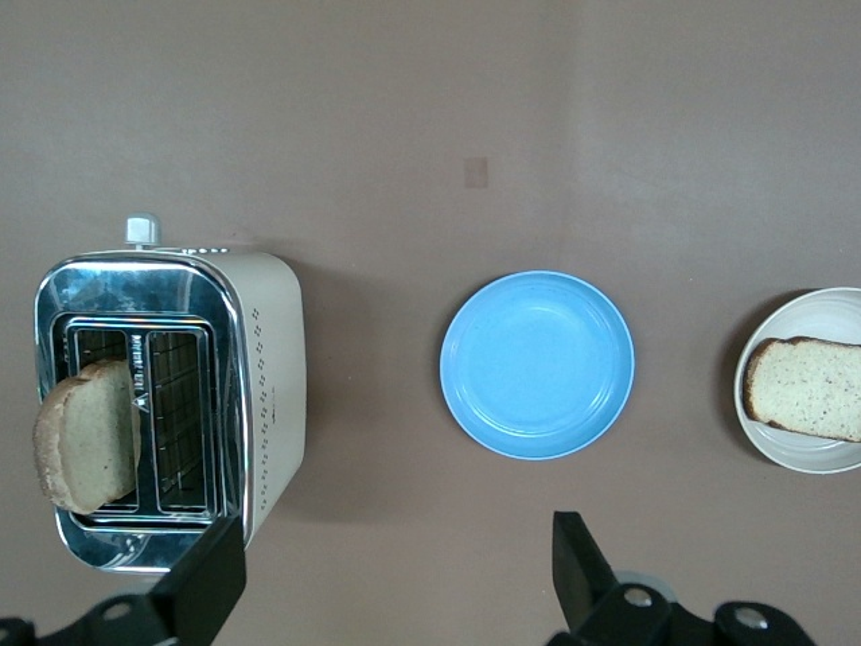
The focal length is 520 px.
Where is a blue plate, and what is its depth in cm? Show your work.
Position in the image: (536, 362)
Endpoints: (441, 353), (632, 377)
Size in pixels = sqrt((632 - 441)**2 + (377 - 353)**2) = 193 px
Physical size ~ 19.8 cm
Depth = focal length * physical size / size in pixels = 520 * 19.8 / 193 = 53.3 cm
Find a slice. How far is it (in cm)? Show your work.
Position in the image: (88, 424)
Endpoints: (86, 366), (86, 513)
Size in pixels = 513 - 366 = 147 px
Physical size ~ 10.3 cm
Depth = focal length * physical size / size in pixels = 520 * 10.3 / 147 = 36.4 cm
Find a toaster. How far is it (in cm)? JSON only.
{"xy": [202, 319], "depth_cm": 36.5}
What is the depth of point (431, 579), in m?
0.595
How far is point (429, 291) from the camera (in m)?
0.542
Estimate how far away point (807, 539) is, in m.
0.583
